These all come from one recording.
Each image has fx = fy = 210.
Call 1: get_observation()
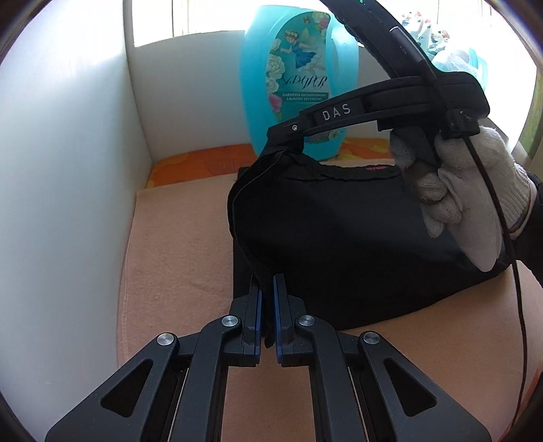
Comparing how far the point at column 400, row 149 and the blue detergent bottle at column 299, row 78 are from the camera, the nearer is the point at column 400, row 149.
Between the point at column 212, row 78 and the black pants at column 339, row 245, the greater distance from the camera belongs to the point at column 212, row 78.
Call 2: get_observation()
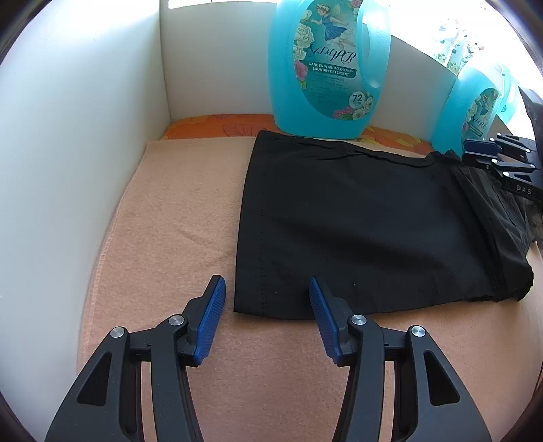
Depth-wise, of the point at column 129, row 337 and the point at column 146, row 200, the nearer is the point at column 129, row 337.
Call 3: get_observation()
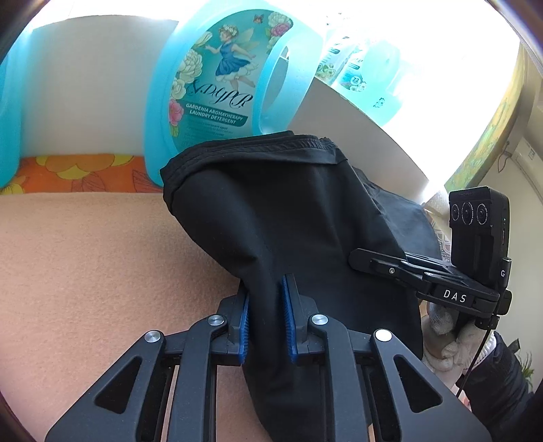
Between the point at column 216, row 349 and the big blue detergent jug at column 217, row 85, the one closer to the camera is the point at column 216, row 349.
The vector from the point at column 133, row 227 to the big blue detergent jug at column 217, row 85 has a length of 158 millimeters.
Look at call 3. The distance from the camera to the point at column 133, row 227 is 173 millimeters.
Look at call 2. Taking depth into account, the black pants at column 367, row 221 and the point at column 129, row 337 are 183 millimeters apart.
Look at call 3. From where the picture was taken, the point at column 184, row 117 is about 176 millimeters away.
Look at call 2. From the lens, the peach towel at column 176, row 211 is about 168 millimeters away.
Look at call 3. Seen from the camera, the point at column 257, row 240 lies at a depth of 116 millimeters.
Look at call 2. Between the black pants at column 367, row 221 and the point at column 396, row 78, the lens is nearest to the black pants at column 367, row 221.
